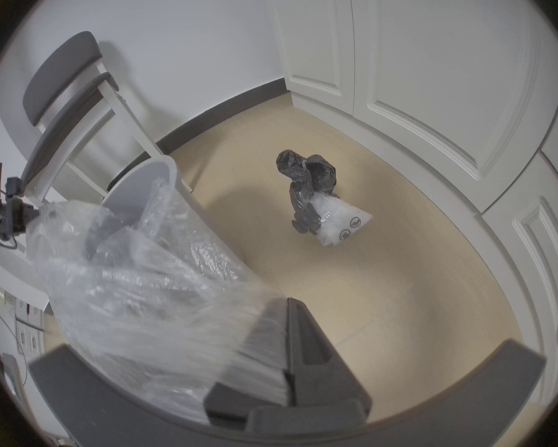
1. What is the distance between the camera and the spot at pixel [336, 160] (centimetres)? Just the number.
42.5
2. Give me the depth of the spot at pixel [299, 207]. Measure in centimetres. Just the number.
27.3
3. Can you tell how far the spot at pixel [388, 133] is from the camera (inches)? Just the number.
11.9
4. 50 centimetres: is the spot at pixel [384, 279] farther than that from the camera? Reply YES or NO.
NO.
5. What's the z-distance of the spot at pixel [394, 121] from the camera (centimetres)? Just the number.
26.4
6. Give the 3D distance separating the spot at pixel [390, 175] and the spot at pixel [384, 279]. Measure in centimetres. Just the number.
27.3
